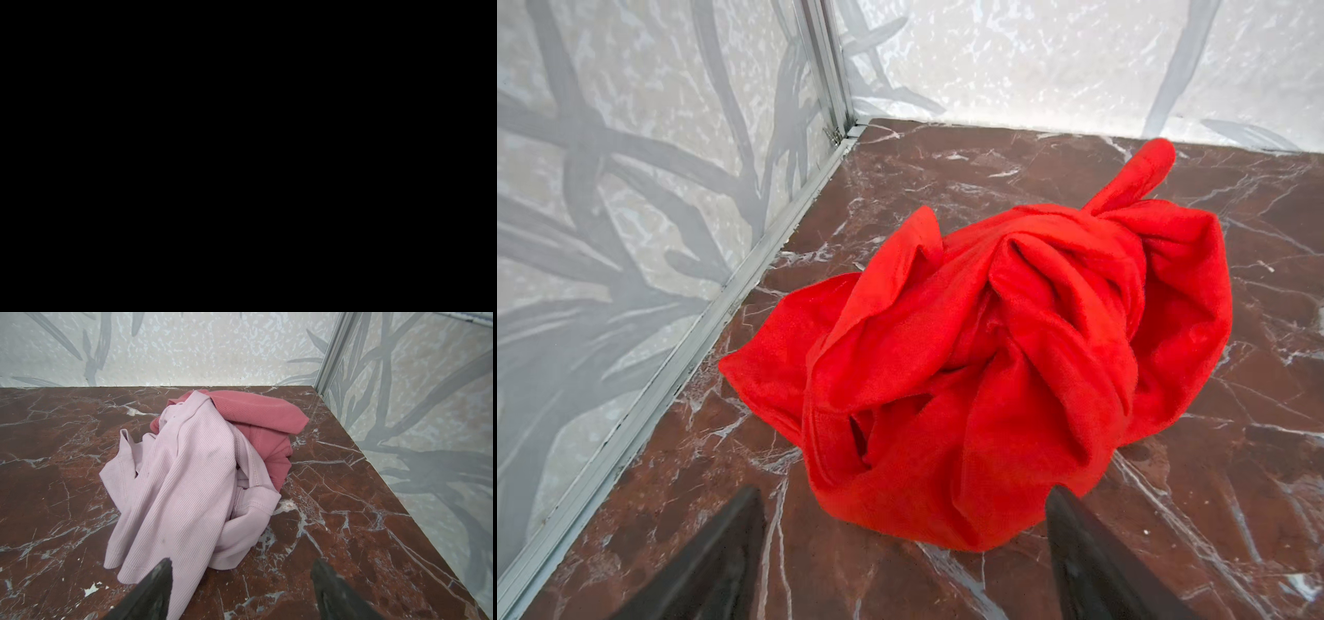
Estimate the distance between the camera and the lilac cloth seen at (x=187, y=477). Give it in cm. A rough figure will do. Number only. 17
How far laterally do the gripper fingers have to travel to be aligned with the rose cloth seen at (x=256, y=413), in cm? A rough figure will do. 2 to the right
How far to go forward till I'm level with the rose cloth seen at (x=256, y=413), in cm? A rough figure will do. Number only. 15
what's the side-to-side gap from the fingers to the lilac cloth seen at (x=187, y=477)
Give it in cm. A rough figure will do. 5 to the left
